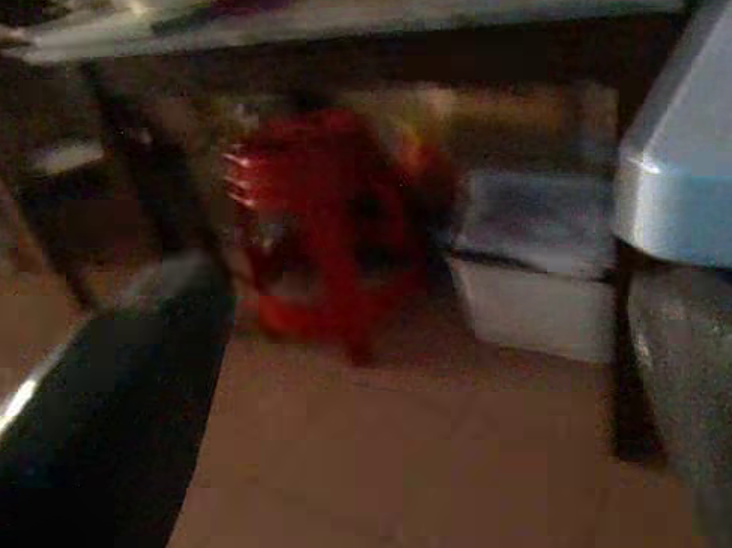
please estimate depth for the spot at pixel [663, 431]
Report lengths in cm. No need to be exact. It's roughly 9 centimeters from the lens.
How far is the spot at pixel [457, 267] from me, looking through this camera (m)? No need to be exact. The camera is 1.16 meters from the spot at pixel [457, 267].
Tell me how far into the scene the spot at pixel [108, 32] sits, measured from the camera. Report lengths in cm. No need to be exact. About 100 centimeters from the camera.
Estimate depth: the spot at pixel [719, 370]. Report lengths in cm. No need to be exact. It's about 7 centimeters away.
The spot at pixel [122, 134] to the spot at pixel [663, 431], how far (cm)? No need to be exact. Looks like 124 centimeters.
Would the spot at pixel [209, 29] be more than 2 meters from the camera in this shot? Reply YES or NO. NO
